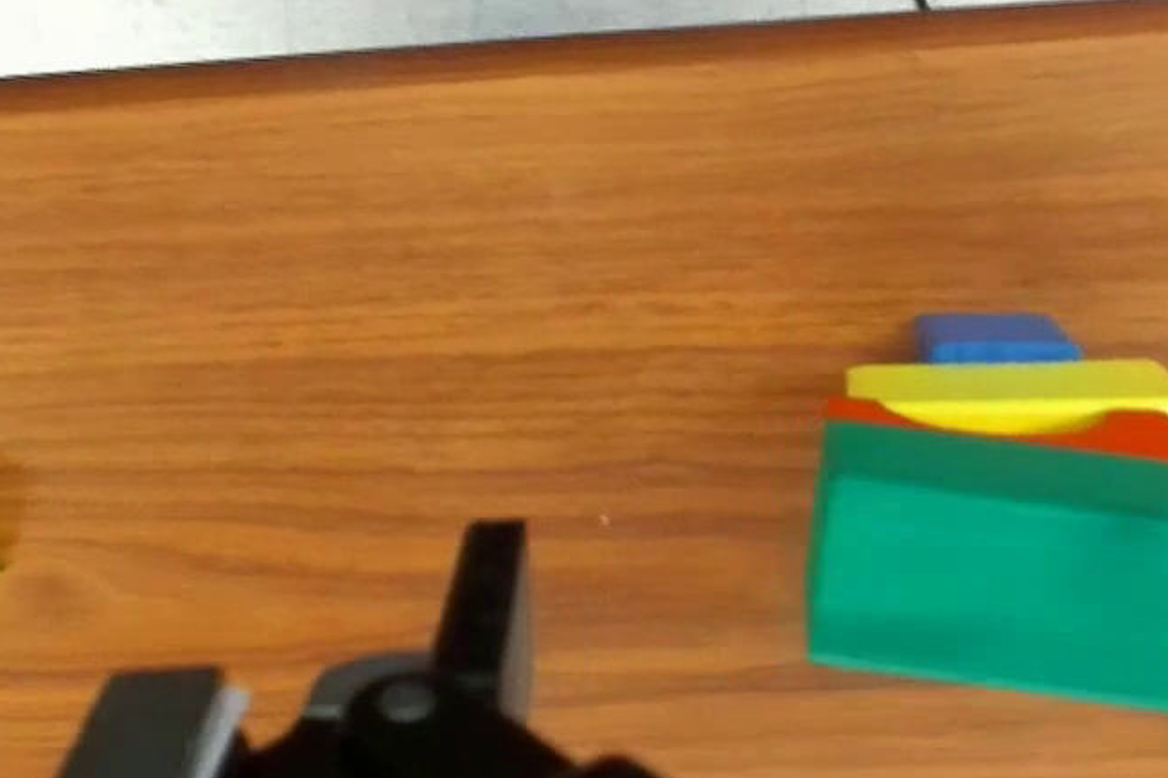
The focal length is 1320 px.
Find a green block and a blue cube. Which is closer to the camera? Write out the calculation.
Green block: pixel (1025, 566), depth ≈ 19.3 cm
Blue cube: pixel (962, 338), depth ≈ 27.3 cm
Depths: 19.3 < 27.3
Closer to the camera: green block
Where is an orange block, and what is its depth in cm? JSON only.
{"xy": [1129, 432], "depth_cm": 22.6}
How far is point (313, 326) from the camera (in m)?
0.308
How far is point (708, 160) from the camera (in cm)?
29.3
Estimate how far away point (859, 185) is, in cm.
29.3
